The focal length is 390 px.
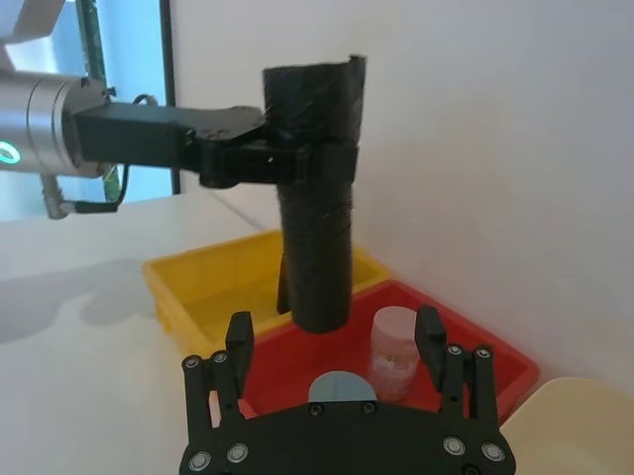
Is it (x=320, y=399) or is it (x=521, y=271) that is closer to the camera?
(x=320, y=399)

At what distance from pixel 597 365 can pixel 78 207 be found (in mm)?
421

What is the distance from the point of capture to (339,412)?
113 mm

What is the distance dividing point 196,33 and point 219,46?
0.093m

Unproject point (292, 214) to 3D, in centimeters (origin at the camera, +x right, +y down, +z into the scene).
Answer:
(-1.5, -1.3, 22.0)

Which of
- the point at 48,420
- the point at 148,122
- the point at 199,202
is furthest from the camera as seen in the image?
the point at 199,202

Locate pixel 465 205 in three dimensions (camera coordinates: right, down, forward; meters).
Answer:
(0.145, -0.032, 0.386)

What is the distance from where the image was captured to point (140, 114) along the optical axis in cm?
21.3

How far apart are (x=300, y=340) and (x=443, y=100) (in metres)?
0.270

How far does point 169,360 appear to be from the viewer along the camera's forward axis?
0.398 meters

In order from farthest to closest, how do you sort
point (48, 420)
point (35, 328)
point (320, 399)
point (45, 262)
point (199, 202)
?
point (199, 202) → point (45, 262) → point (35, 328) → point (48, 420) → point (320, 399)

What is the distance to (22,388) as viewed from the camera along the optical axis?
1.183 feet

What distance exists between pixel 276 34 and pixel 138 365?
18.07 inches

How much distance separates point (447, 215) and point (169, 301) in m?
0.294

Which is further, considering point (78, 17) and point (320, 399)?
point (78, 17)

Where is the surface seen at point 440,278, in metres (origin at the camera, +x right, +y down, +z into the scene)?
(0.133, 0.045, 0.427)

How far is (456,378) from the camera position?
5.48 inches

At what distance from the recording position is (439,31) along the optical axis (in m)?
0.364

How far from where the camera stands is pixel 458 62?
1.172 ft

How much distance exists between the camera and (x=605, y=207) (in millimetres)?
299

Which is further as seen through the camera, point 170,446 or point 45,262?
point 45,262

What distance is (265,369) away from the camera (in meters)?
0.353

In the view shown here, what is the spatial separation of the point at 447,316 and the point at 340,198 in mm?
241
